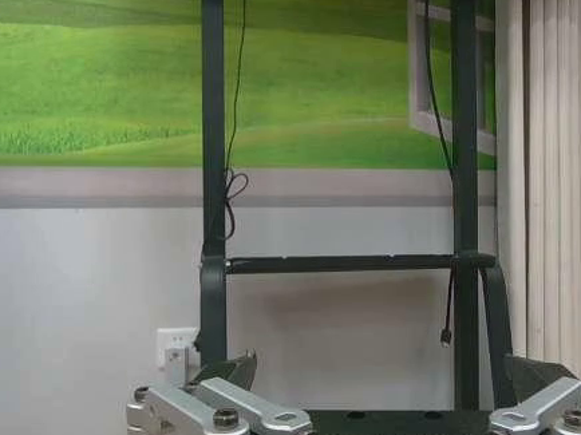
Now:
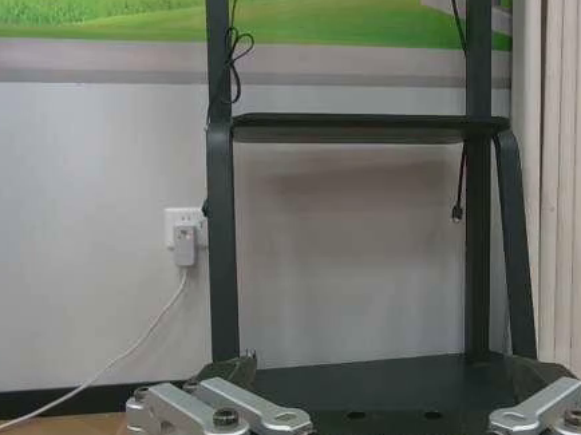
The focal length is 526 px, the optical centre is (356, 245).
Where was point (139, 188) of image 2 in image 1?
[132, 309]
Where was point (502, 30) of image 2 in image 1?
[488, 150]
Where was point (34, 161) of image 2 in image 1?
[27, 285]
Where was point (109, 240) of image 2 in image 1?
[99, 361]
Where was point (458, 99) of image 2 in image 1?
[445, 218]
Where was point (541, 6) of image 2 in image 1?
[524, 135]
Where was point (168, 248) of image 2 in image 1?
[158, 368]
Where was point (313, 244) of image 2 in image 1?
[304, 361]
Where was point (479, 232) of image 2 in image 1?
[468, 353]
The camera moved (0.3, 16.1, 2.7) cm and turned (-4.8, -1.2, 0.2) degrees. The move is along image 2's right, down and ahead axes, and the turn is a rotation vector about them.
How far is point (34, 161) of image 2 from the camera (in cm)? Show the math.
In image 1: (27, 285)
Lens distortion: small
Corrected for the turn = (27, 285) rotated by (4.8, 1.2, -0.2) degrees = (43, 242)
Parallax in y = 242 - 161 = 81 px
Pixels from centre = 242 - 245 = -3 px
Depth = (focal length * move down - pixels from centre * move ahead) / parallax = (526 * 16.1 - (-3) * 2.7) / 81 = (8468.6 - (-8.1)) / 81 = 8476.7 / 81 = 104.7 cm
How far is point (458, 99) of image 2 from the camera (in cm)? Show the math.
In image 1: (445, 218)
Lens distortion: small
Corrected for the turn = (445, 218) rotated by (4.8, 1.2, -0.2) degrees = (457, 173)
Parallax in y = 173 - 99 = 74 px
Pixels from centre = 173 - 245 = -72 px
Depth = (focal length * move down - pixels from centre * move ahead) / parallax = (526 * 16.1 - (-72) * 2.7) / 74 = (8468.6 - (-194.4)) / 74 = 8663 / 74 = 117.1 cm
